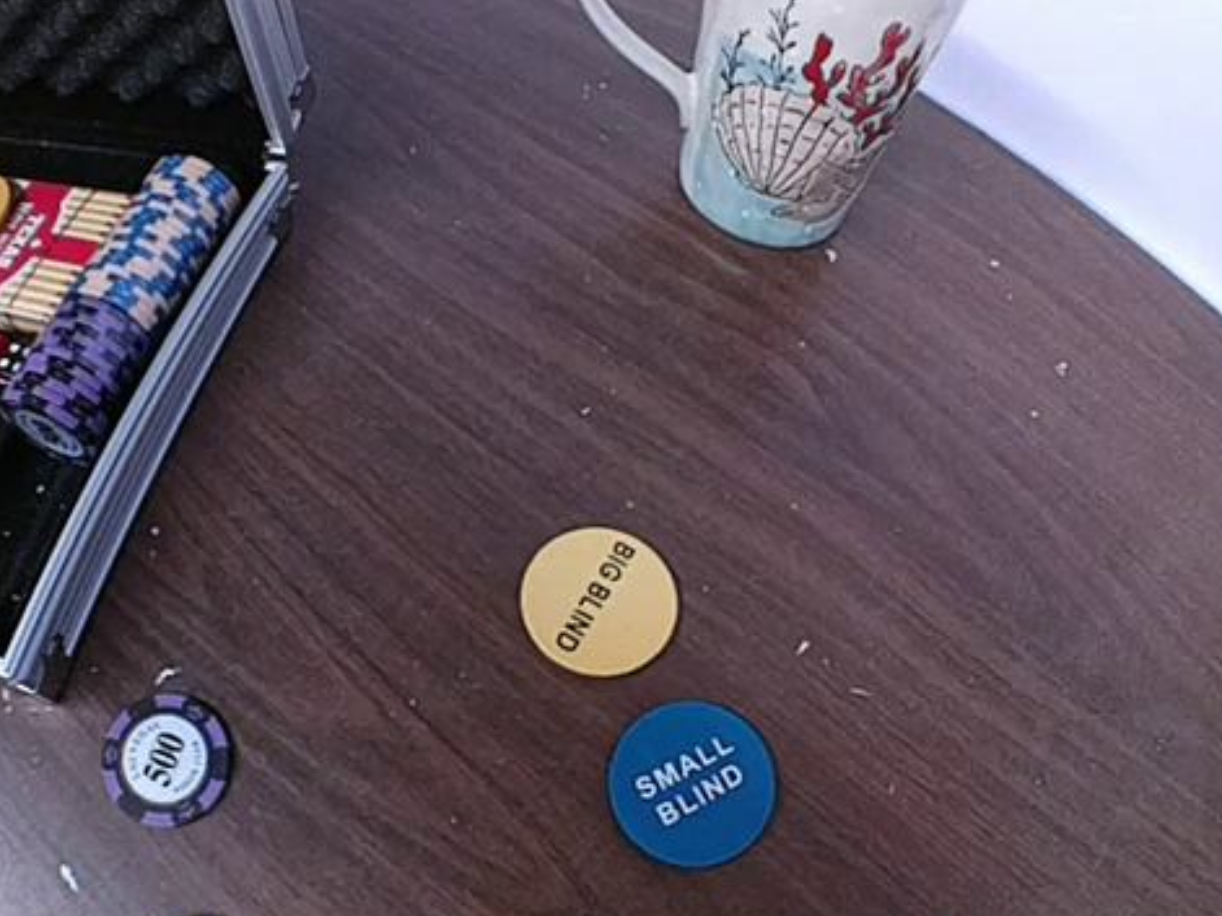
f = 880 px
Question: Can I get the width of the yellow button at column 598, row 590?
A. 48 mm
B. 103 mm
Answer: A.

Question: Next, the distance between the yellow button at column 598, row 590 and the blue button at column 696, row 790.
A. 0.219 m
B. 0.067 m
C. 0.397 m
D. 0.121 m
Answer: B.

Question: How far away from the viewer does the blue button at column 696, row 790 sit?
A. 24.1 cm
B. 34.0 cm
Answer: A.

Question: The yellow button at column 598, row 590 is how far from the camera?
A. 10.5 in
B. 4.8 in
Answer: A.

